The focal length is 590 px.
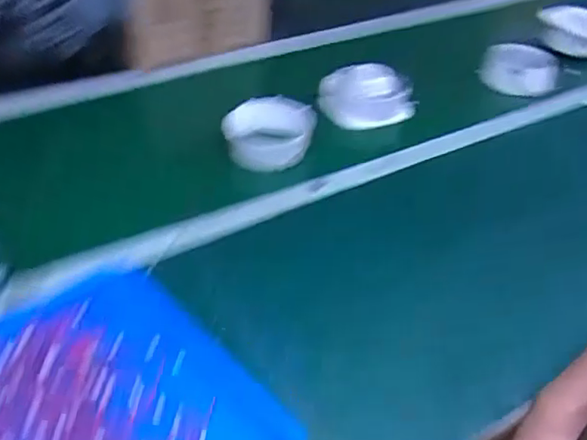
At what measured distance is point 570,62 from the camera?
1189 mm

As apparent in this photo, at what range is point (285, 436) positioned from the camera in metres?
0.561

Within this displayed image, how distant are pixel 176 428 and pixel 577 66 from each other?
1.046 metres

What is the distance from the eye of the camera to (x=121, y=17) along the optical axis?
3.311 feet

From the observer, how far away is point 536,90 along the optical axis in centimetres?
112.7

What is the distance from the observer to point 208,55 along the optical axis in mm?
1138

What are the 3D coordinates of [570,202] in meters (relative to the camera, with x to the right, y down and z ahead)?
(0.425, -0.026, 0.921)

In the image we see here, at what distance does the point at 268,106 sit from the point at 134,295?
41.2 centimetres

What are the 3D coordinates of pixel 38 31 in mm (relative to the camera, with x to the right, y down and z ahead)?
(-411, -304, 958)

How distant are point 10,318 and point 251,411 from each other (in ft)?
0.919

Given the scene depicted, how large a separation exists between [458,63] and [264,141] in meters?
0.731

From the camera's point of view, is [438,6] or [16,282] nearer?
[16,282]

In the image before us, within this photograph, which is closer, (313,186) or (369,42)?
(313,186)

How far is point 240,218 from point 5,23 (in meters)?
0.495

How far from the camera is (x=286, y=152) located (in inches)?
36.08

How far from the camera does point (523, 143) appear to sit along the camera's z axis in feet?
3.295

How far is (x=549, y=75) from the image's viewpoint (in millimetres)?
1131

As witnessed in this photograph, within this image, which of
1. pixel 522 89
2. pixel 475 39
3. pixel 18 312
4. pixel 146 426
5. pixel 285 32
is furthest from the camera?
pixel 475 39

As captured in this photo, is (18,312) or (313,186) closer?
(18,312)

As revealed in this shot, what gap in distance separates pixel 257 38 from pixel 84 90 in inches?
14.66

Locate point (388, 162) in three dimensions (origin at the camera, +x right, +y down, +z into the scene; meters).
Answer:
(0.149, -0.089, 0.933)

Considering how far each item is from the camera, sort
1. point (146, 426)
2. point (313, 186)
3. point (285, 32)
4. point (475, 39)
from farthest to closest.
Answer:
point (475, 39) > point (285, 32) > point (313, 186) > point (146, 426)

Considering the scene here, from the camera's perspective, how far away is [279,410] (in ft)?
1.894
